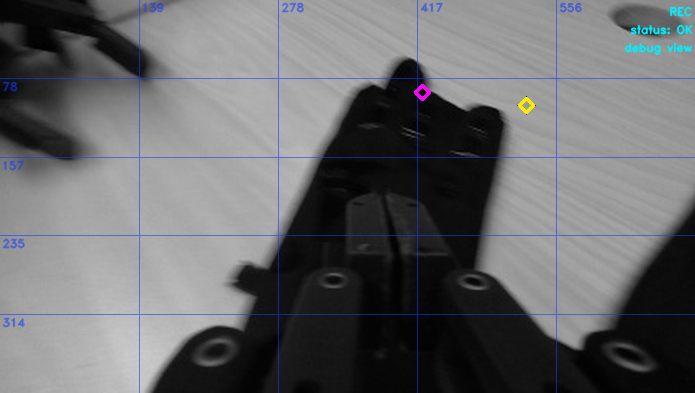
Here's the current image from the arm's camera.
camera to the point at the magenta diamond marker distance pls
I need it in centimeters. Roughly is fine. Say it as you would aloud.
Twenty-three centimetres

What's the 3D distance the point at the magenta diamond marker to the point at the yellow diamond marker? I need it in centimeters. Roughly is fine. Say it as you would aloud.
Seven centimetres

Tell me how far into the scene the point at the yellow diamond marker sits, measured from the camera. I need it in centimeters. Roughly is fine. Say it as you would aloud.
Twenty-three centimetres

